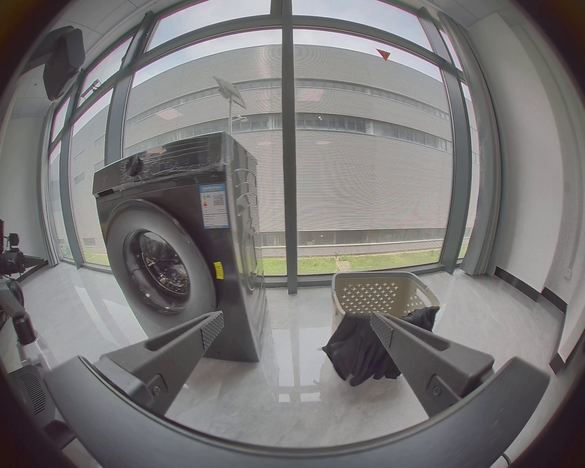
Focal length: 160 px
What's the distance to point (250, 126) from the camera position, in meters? 0.876 m
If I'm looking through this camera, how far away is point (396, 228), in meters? 1.115 m
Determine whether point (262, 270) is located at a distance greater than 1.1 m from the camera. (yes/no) no
